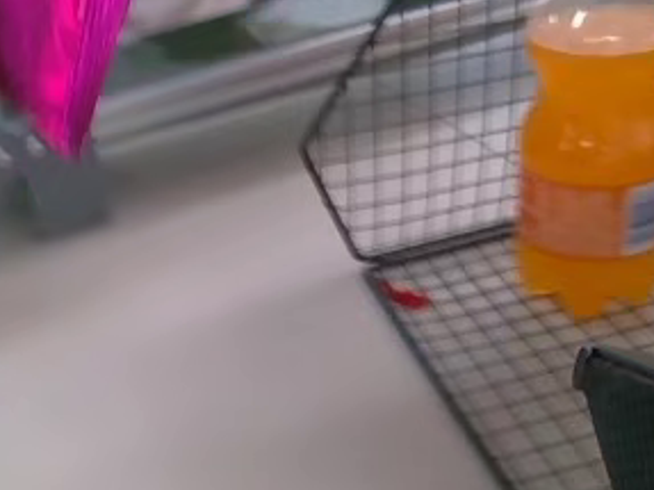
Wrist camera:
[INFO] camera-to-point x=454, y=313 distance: 0.411 m
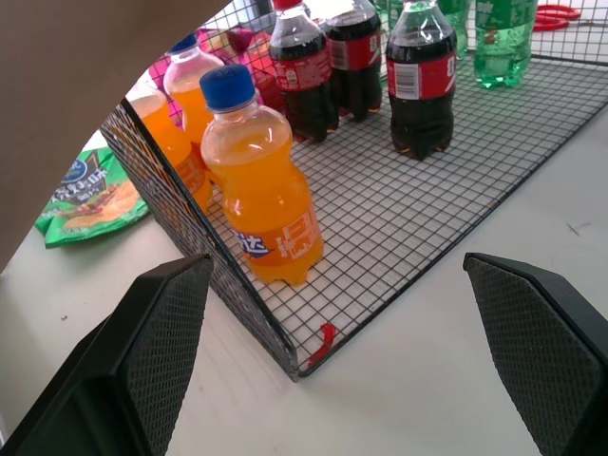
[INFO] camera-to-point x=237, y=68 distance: 0.205 m
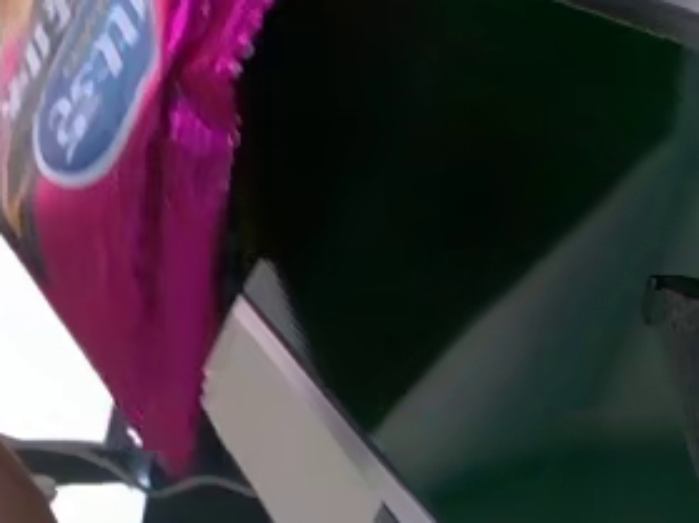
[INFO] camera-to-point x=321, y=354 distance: 0.182 m
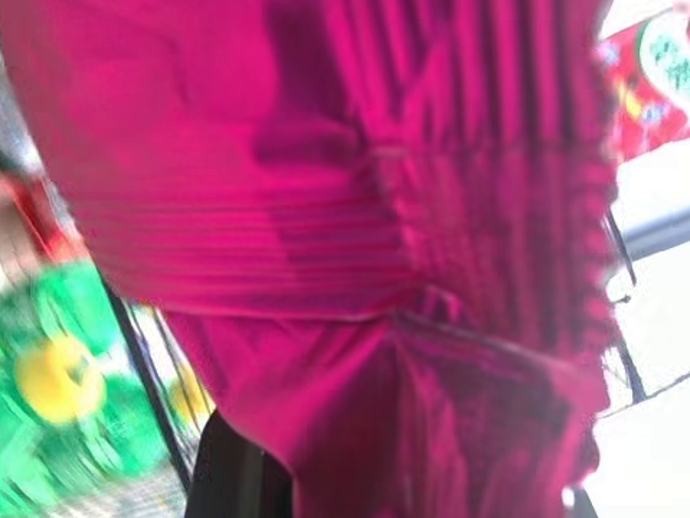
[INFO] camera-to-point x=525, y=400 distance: 0.064 m
